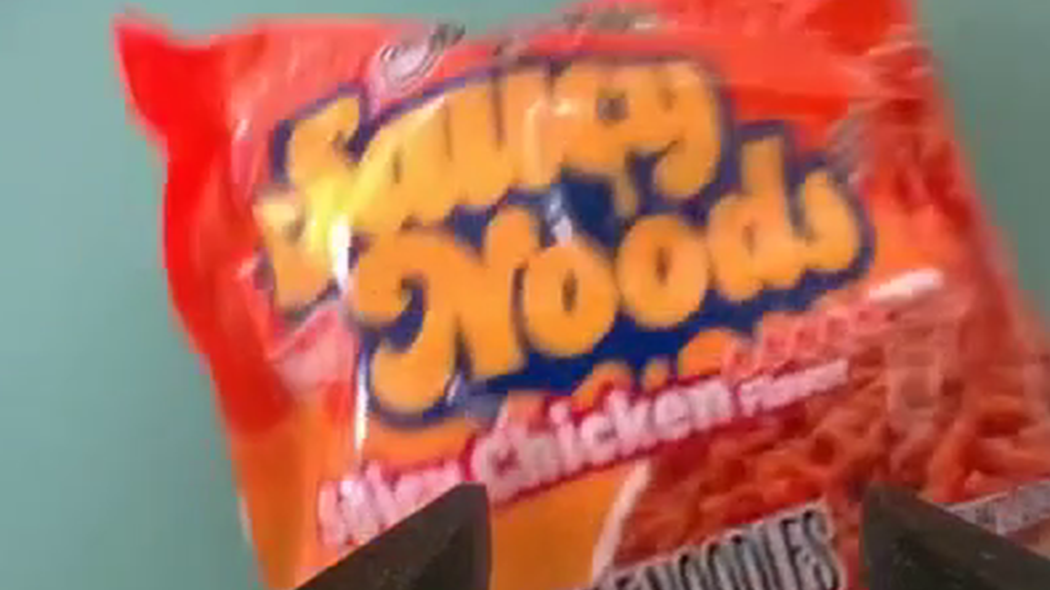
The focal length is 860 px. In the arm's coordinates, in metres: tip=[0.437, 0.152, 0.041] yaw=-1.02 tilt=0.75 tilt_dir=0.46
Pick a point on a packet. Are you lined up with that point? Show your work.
Packet: at (583, 256)
Where the gripper would land if lowered vertically: (672, 532)
Offset right in the image ≈ -0.013 m
Offset up in the image ≈ 0.034 m
Image right, in the arm's axes = (cos(yaw), sin(yaw)) = (cos(-1.02), sin(-1.02)) = (0.523, -0.852)
Image up, in the arm's axes = (-sin(yaw), cos(yaw)) = (0.852, 0.523)
Move = offset right × image right + offset up × image up = -0.013 × (0.523, -0.852) + 0.034 × (0.852, 0.523) = (0.022, 0.029) m
Target = tip + move = (0.437, 0.152) + (0.022, 0.029) = (0.459, 0.181) m
Length of the move = √(0.022² + 0.029²) = 0.036 m
Lined up (within 0.02 m)? 0.036 ≥ 0.02, so no
